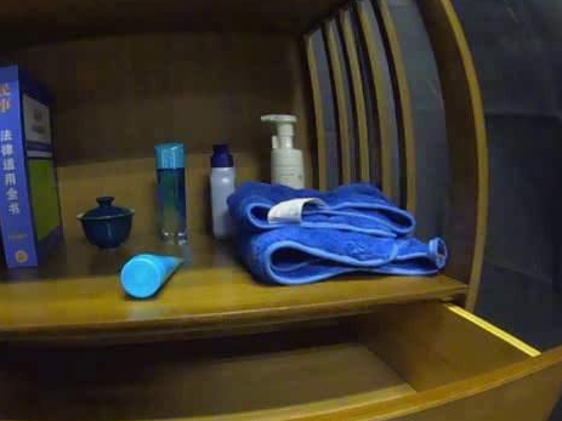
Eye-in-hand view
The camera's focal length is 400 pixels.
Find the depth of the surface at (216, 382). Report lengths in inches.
13 inches.
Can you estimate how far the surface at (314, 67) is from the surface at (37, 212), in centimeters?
47 centimeters.
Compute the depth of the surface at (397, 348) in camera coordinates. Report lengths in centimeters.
37 centimeters.
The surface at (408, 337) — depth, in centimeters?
36 centimeters.
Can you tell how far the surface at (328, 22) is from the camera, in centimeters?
52 centimeters.
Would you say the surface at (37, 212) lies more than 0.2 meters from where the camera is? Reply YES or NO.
YES.
